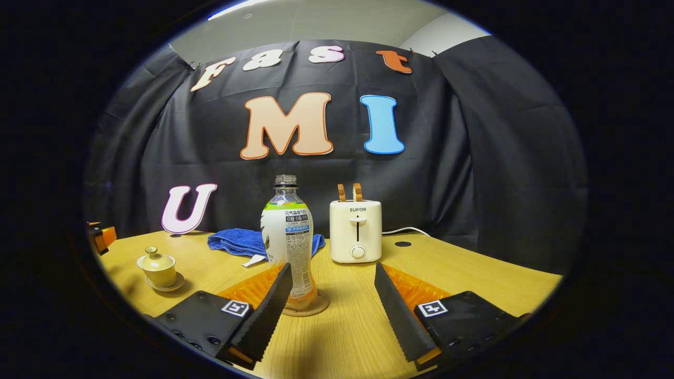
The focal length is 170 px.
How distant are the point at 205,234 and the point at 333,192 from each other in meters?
0.682

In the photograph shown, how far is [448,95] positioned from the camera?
71.4 centimetres

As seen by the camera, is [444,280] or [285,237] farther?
[444,280]

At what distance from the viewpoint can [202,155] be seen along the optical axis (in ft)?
2.321

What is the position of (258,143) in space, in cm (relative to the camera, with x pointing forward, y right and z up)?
(66.8, -34.3, 22.9)

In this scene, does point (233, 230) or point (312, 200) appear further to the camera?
point (312, 200)

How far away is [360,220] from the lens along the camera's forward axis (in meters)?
0.365

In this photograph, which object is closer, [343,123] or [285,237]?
[285,237]

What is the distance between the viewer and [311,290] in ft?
0.616

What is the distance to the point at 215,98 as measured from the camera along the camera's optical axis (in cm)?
67.5

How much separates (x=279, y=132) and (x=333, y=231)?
53.8cm

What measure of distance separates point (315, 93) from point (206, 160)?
69.4cm

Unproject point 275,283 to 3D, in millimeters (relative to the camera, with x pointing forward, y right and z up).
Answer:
(94, -42, -73)

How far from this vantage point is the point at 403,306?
68 millimetres

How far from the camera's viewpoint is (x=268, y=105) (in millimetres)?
655

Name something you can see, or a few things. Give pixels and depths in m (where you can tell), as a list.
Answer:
- white toaster (355, 231): 0.380 m
- pale yellow teacup (159, 267)
- wooden table (474, 285)
- round coaster (311, 307): 0.198 m
- folded blue towel (236, 242): 0.480 m

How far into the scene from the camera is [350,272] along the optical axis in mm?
359

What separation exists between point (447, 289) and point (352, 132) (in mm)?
713
